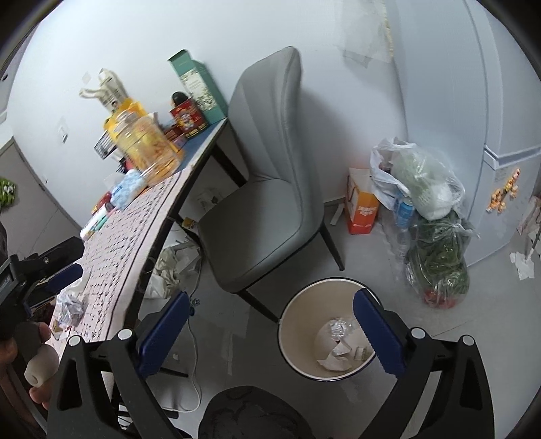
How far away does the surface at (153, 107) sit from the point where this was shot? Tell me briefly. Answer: About 73.1 centimeters from the camera.
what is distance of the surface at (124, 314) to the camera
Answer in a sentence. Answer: The depth is 20.8 centimeters.
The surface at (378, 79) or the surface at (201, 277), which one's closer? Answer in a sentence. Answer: It's the surface at (378, 79).
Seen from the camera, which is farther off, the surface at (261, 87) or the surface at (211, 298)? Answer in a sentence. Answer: My answer is the surface at (211, 298).
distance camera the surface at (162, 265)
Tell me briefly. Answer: 134.3 centimeters, roughly.
